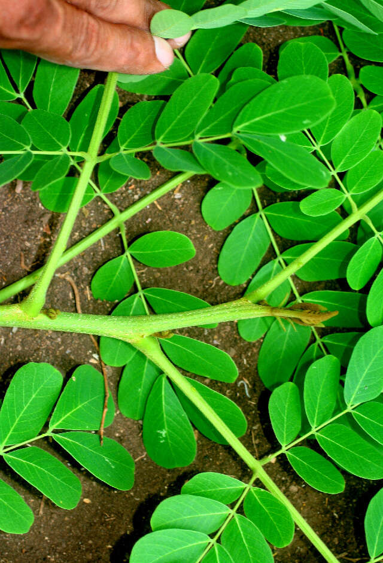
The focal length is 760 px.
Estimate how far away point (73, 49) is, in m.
0.312
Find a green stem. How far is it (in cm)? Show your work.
Position in the image: (73, 207)
Edge pixels: (32, 316), (116, 74)
Apparent size = √((116 - 32)² + (316 - 74)²) = 256 px
Physical size ≈ 10.9 cm
Distance from the camera = focal length × physical size / apparent size = 760 × 10.9 / 256 = 32.4 cm
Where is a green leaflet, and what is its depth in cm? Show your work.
Position in the image: (286, 107)
Edge pixels: (234, 125), (331, 93)
Apparent size = √((331 - 234)² + (125 - 93)²) = 102 px
Physical size ≈ 4.0 cm
Distance from the camera = focal length × physical size / apparent size = 760 × 4.0 / 102 = 29.8 cm
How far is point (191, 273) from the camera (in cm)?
40.8
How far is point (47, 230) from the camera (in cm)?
39.6
